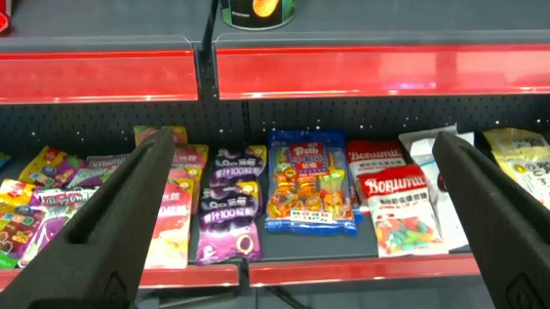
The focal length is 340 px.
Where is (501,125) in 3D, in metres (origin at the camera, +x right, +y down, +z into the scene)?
(0.511, -0.065, 0.740)

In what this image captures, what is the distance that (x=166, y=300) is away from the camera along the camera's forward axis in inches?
32.58

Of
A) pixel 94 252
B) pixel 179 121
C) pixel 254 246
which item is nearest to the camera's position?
pixel 94 252

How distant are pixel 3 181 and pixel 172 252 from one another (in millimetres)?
390

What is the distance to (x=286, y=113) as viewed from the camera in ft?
2.281

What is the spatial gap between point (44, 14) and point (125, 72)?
114 mm

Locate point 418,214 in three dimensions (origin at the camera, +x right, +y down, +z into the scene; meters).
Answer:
(0.256, 0.107, 0.590)

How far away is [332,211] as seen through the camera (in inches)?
23.07

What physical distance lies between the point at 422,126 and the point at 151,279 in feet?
2.041

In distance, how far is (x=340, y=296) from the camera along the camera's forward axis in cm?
88.0

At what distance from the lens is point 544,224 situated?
0.279 ft

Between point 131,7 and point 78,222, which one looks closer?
point 78,222

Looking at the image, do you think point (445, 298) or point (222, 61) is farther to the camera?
point (445, 298)

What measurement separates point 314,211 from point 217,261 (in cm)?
18.4

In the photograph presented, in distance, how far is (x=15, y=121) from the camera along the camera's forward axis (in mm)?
704

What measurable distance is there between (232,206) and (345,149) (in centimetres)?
27.3

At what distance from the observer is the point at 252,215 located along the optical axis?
59.6 centimetres

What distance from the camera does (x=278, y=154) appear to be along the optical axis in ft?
2.165

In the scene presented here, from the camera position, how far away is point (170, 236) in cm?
56.4

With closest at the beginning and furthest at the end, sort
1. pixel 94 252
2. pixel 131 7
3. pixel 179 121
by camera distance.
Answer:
pixel 94 252 < pixel 131 7 < pixel 179 121

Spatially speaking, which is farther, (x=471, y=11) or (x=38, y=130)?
(x=38, y=130)

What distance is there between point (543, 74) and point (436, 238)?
1.258ft

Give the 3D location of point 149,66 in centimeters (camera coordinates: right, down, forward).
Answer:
(-9.7, -6.8, 26.1)
